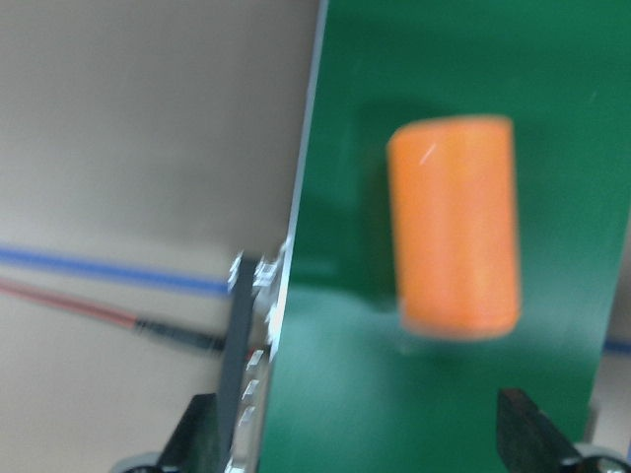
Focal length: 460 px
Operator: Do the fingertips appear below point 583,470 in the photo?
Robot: No.
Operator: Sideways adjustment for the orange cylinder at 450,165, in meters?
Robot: Right 0.037 meters.
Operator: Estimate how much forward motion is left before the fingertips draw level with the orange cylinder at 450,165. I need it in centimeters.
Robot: 2.1 centimeters.
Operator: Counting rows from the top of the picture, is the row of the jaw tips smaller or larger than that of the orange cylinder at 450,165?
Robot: Larger.
